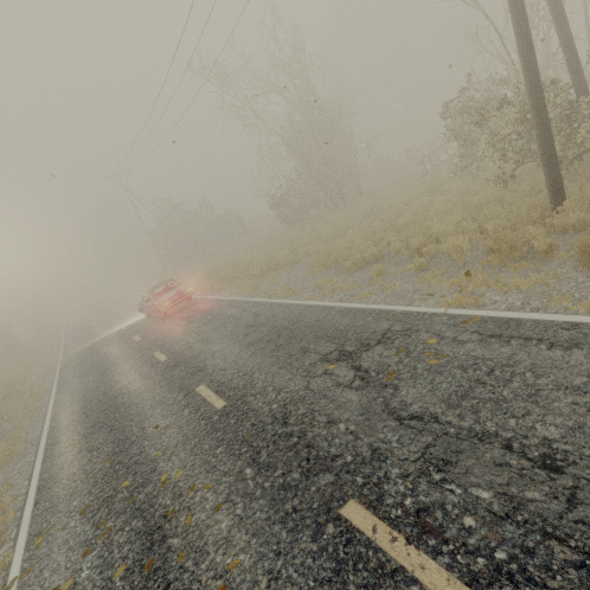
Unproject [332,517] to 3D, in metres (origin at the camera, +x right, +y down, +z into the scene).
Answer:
(0.34, 2.11, 3.62)

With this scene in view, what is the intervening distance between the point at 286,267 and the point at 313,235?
12.6 feet

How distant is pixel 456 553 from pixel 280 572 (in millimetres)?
1509

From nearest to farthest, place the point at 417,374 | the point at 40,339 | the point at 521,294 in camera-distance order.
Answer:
1. the point at 417,374
2. the point at 521,294
3. the point at 40,339

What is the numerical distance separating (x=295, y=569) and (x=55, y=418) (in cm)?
1066

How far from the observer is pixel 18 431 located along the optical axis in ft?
39.9

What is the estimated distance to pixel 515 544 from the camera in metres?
2.76

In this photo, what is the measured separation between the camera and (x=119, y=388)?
10588 mm

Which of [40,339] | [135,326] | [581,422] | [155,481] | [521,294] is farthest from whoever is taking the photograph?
[40,339]

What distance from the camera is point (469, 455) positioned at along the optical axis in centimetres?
359

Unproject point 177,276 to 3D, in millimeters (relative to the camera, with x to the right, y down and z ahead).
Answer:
(-10122, -1552, 31929)

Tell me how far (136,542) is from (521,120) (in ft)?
40.9

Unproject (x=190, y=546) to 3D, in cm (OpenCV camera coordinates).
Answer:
(-115, 274, 408)

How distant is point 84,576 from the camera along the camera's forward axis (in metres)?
4.45

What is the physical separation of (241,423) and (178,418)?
1.82 m

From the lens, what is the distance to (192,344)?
1119cm

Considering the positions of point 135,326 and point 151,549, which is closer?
point 151,549

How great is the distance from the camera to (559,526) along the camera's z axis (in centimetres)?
275

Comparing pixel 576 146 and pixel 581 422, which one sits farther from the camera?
pixel 576 146

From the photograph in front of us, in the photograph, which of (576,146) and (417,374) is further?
(576,146)

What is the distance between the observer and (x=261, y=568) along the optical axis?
3.47m
